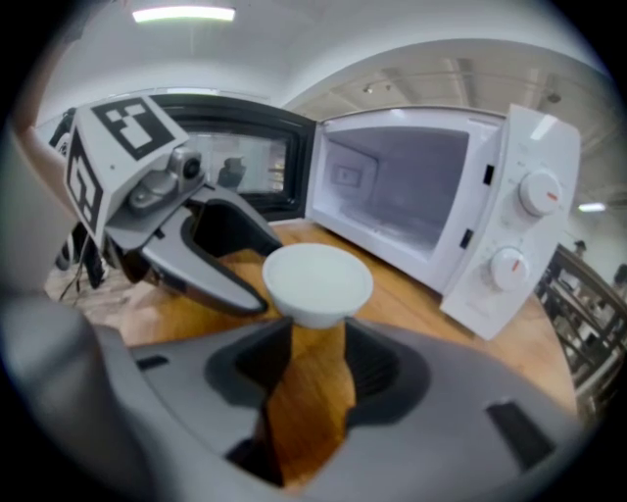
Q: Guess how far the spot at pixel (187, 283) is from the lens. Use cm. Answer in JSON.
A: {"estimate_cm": 6.9}
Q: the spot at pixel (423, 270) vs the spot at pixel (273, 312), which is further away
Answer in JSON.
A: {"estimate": "spot at pixel (423, 270)"}
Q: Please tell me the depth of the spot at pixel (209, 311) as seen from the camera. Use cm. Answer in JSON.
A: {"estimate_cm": 12.7}
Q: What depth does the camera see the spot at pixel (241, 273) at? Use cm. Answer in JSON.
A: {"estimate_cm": 18.5}
